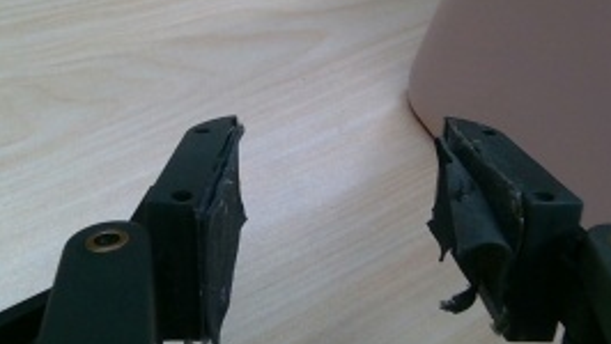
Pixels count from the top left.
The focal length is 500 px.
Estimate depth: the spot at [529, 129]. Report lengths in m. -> Roughly 0.153 m.
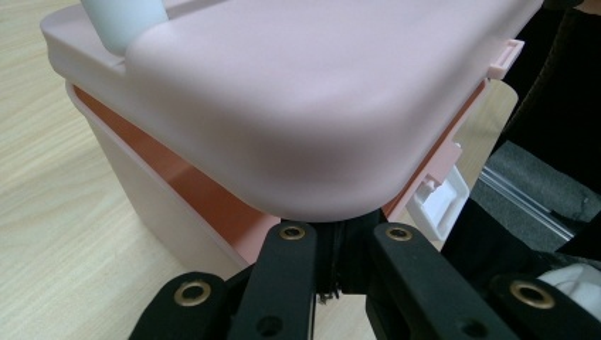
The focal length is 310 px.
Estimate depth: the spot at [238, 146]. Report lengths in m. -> Roughly 0.078 m.
